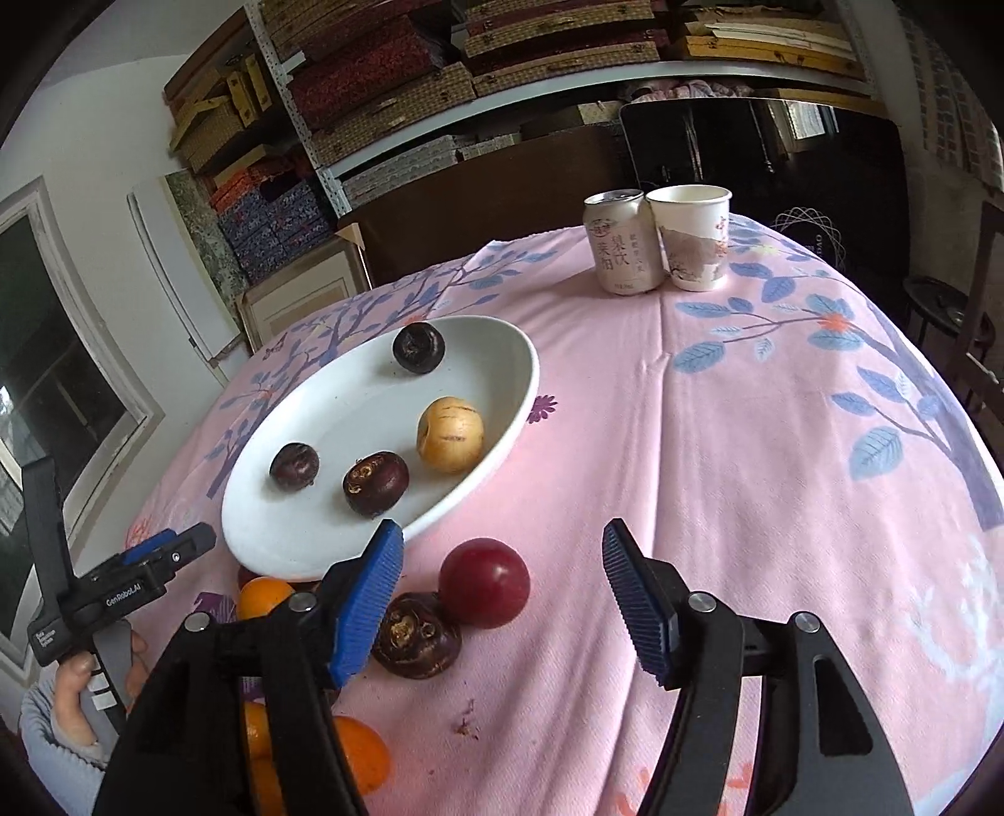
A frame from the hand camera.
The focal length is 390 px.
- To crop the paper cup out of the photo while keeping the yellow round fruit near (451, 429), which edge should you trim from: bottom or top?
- Top.
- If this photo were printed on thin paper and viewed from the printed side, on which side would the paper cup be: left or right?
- Right.
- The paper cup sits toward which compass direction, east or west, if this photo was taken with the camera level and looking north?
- East.
